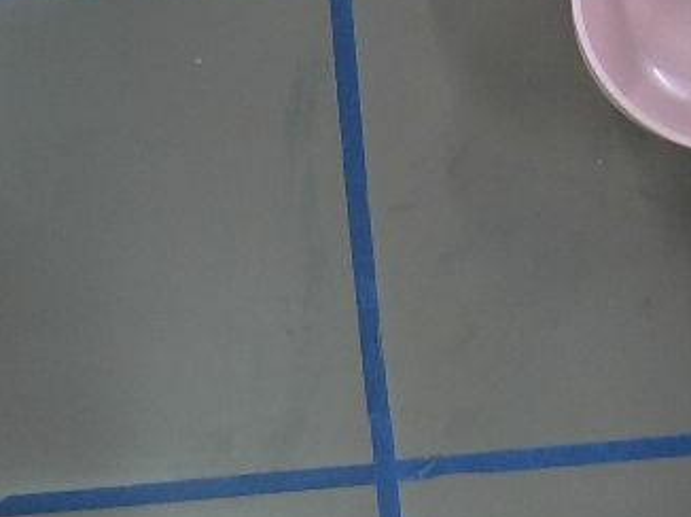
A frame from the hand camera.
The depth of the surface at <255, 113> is 0.450m.
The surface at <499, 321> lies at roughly 0.444m from the camera.
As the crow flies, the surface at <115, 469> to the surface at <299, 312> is 0.111m.
